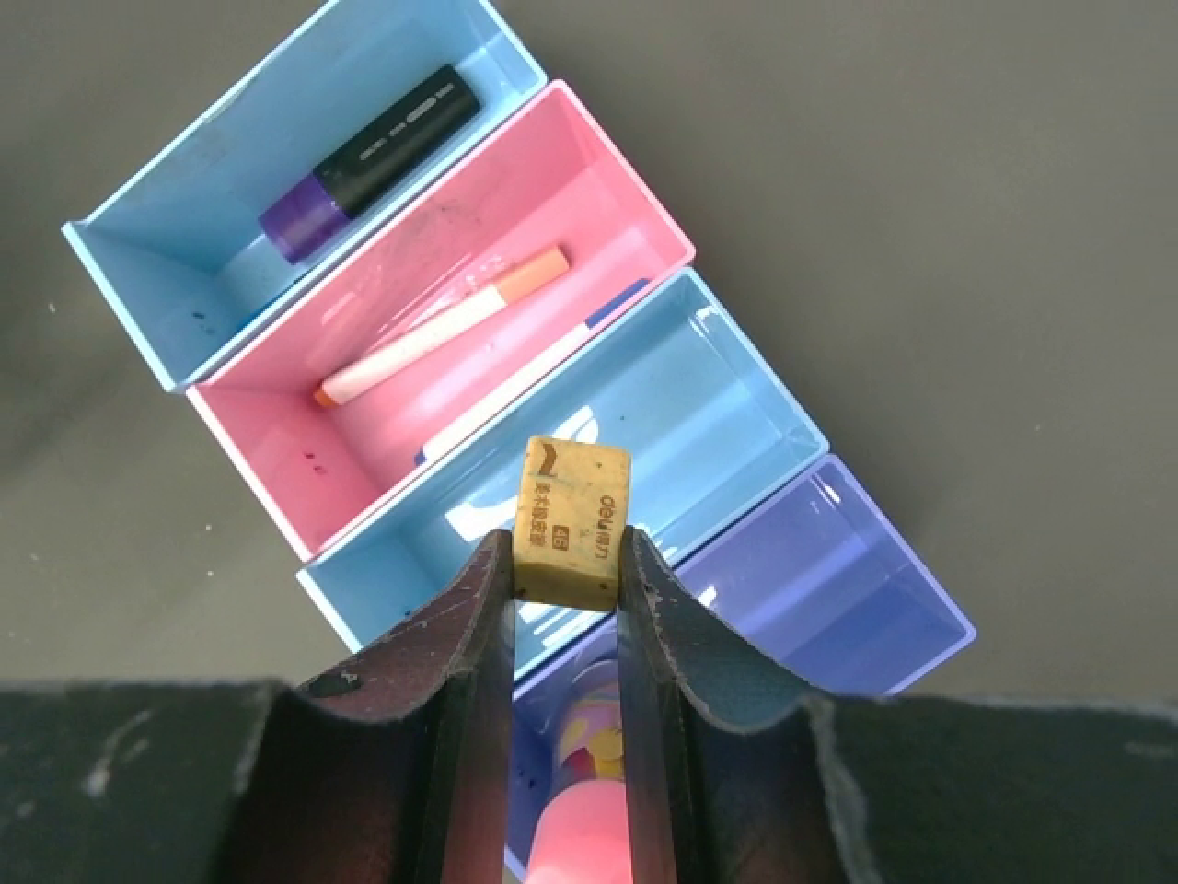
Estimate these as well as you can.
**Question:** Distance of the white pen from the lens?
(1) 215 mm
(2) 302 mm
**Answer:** (2) 302 mm

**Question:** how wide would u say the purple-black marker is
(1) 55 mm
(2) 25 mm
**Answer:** (2) 25 mm

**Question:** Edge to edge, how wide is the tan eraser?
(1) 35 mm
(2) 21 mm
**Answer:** (2) 21 mm

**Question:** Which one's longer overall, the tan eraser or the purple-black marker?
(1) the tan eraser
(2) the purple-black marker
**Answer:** (2) the purple-black marker

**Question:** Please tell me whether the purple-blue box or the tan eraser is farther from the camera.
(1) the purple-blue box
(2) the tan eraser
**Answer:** (1) the purple-blue box

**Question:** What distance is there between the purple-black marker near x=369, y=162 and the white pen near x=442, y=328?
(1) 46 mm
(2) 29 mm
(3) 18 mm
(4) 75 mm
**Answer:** (4) 75 mm

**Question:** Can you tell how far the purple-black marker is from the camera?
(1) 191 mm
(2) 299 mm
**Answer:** (2) 299 mm

